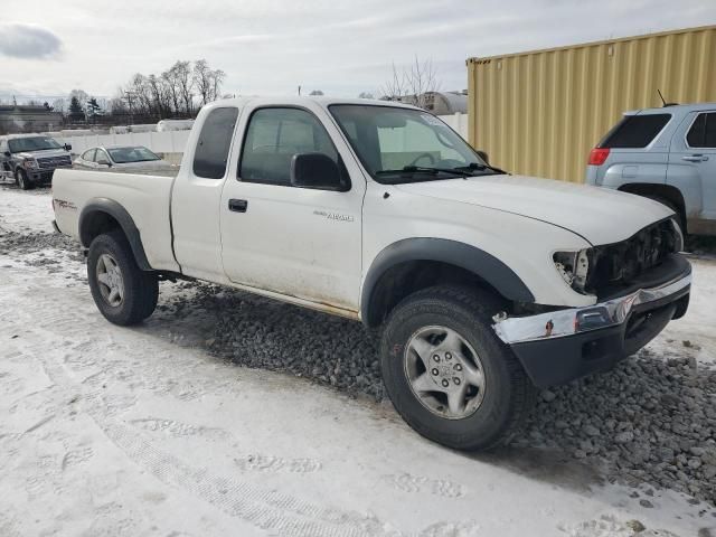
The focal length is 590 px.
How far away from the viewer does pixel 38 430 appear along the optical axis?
339cm

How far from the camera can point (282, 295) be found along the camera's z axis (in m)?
4.00

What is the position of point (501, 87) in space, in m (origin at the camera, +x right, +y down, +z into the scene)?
(2.57, -3.22, 10.57)

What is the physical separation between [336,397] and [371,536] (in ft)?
4.59

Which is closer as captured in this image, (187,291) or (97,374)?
(97,374)

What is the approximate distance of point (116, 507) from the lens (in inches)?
106

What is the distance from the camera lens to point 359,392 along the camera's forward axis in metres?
3.94

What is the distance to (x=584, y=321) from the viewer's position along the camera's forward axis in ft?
8.87

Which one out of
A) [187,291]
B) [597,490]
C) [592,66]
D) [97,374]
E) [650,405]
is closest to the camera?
[597,490]

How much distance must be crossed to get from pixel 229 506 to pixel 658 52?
30.2ft

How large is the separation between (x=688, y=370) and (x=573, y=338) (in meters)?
1.87

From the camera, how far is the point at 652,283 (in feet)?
10.0

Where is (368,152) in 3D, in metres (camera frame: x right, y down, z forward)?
(0.07, -0.71, 3.63)

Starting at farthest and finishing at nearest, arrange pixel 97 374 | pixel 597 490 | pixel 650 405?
1. pixel 97 374
2. pixel 650 405
3. pixel 597 490

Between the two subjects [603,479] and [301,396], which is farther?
[301,396]

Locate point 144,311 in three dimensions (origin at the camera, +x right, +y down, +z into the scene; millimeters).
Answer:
(-1868, 378, 5191)

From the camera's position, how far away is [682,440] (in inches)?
125

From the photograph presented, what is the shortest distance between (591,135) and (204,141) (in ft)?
24.6

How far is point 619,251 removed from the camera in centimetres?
300

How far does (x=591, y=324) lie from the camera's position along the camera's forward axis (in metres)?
2.71

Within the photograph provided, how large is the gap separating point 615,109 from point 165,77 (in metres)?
52.7

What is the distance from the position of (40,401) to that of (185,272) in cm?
138
